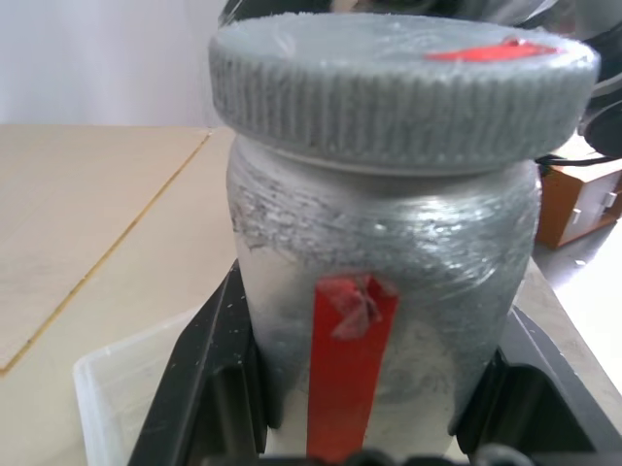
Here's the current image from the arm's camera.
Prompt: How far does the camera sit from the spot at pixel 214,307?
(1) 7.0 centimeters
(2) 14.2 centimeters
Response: 1

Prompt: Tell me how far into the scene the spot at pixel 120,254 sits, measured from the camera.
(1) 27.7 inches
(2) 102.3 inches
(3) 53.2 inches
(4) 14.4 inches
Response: 4

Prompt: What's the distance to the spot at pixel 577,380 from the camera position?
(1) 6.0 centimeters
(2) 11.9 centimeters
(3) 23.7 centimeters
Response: 1

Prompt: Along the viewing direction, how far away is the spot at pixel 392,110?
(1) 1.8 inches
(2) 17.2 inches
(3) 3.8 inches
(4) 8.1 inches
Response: 1

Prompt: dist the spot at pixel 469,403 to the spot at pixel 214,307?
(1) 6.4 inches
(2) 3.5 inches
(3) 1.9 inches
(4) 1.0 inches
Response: 3

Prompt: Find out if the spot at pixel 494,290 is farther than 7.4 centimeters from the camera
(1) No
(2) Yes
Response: 1

